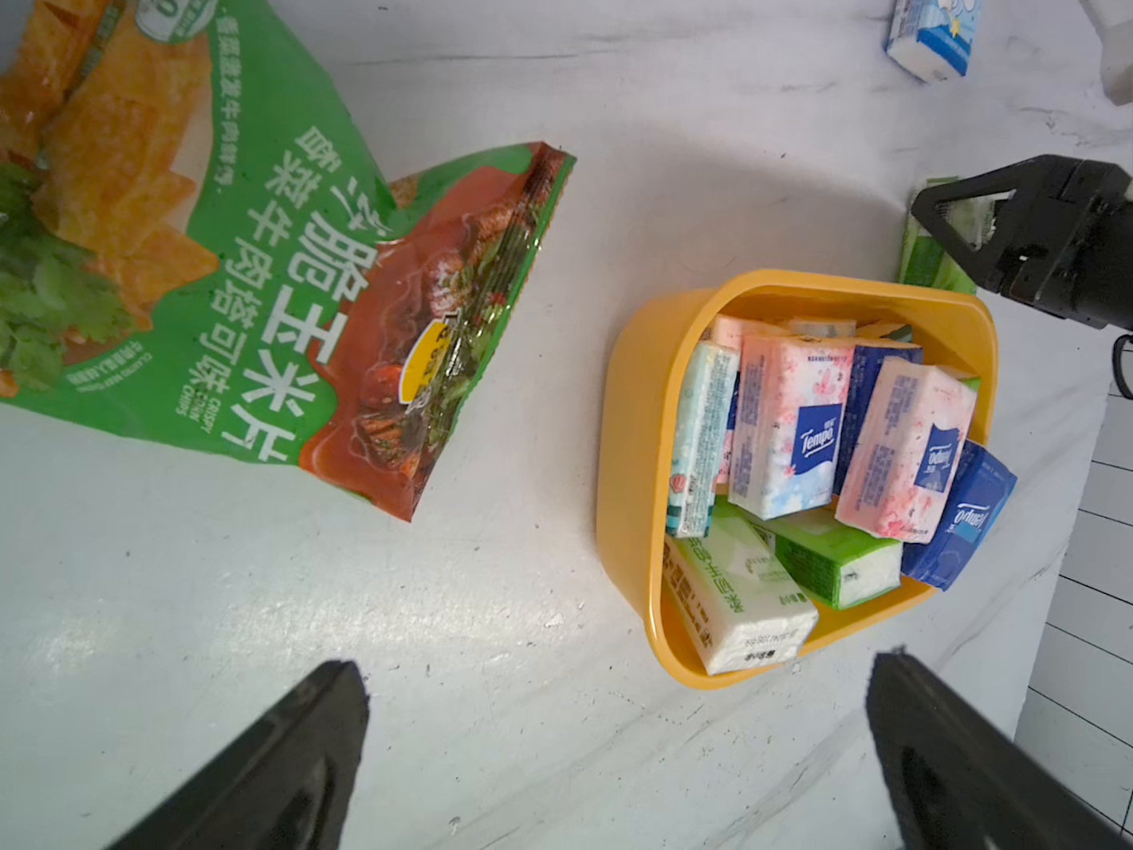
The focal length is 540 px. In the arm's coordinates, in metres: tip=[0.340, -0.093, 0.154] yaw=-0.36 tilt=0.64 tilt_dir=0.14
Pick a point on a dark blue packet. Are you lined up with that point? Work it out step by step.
Dark blue packet: at (963, 517)
Where the gripper would land, going straight down: (423, 477)
Error right in the picture ~ 0.252 m
Error up in the picture ~ -0.050 m
Picture right, in the arm's axes = (cos(yaw), sin(yaw)) = (cos(-0.36), sin(-0.36)) = (0.936, -0.352)
Picture up, in the arm's axes = (-sin(yaw), cos(yaw)) = (0.352, 0.936)
Move = error right * picture right + error up * picture up = 0.252 * (0.936, -0.352) + (-0.050) * (0.352, 0.936) = (0.218, -0.136) m
Target = tip + move = (0.340, -0.093) + (0.218, -0.136) = (0.558, -0.229) m
Length of the move = sqrt(0.218**2 + (-0.136)**2) = 0.257 m
Lined up (within 0.02 m)? 0.257 >= 0.02, so no
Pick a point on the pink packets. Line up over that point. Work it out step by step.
Pink packets: at (792, 426)
Where the gripper would land, going straight down: (423, 477)
Error right in the picture ~ 0.144 m
Error up in the picture ~ 0.005 m
Picture right, in the arm's axes = (cos(yaw), sin(yaw)) = (cos(-0.36), sin(-0.36)) = (0.936, -0.352)
Picture up, in the arm's axes = (-sin(yaw), cos(yaw)) = (0.352, 0.936)
Move = error right * picture right + error up * picture up = 0.144 * (0.936, -0.352) + 0.005 * (0.352, 0.936) = (0.137, -0.046) m
Target = tip + move = (0.340, -0.093) + (0.137, -0.046) = (0.477, -0.139) m
Length of the move = sqrt(0.137**2 + (-0.046)**2) = 0.145 m
Lined up before moving (within 0.02 m)? 0.145 >= 0.02, so no
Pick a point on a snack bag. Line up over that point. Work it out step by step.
Snack bag: at (206, 226)
Where the gripper would land, going straight down: (423, 477)
Error right in the picture ~ -0.052 m
Error up in the picture ~ 0.076 m
Picture right, in the arm's axes = (cos(yaw), sin(yaw)) = (cos(-0.36), sin(-0.36)) = (0.936, -0.352)
Picture up, in the arm's axes = (-sin(yaw), cos(yaw)) = (0.352, 0.936)
Move = error right * picture right + error up * picture up = -0.052 * (0.936, -0.352) + 0.076 * (0.352, 0.936) = (-0.022, 0.089) m
Target = tip + move = (0.340, -0.093) + (-0.022, 0.089) = (0.318, -0.004) m
Length of the move = sqrt((-0.022)**2 + 0.089**2) = 0.092 m
Lined up before moving (within 0.02 m)? 0.092 >= 0.02, so no
